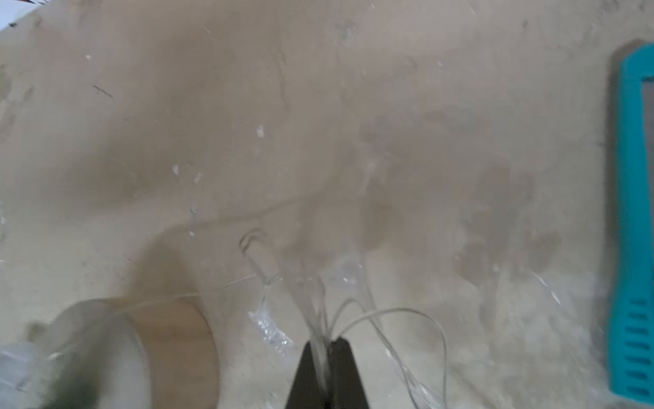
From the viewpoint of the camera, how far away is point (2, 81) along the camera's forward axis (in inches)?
14.15

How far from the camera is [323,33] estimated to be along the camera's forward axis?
23.2 cm

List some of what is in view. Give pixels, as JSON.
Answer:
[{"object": "string lights", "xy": [388, 313]}]

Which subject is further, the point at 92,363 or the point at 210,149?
the point at 210,149

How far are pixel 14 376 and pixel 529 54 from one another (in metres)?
0.373

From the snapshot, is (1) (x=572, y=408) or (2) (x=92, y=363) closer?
(1) (x=572, y=408)

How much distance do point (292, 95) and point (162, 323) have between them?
0.148 m

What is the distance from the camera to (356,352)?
0.194m

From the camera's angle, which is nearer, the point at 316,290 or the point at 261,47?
the point at 316,290

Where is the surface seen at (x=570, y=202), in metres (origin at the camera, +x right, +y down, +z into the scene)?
(0.115, -0.002, 0.170)

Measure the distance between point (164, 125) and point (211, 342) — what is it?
0.152 meters

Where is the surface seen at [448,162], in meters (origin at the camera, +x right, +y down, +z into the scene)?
(0.066, -0.022, 0.192)

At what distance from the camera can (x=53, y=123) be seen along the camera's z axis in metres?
0.316

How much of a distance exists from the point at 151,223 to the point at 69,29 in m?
0.234

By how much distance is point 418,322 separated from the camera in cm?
18.6

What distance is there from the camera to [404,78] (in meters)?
0.207

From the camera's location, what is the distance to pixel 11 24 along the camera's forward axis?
37.5 cm

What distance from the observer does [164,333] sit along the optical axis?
195mm
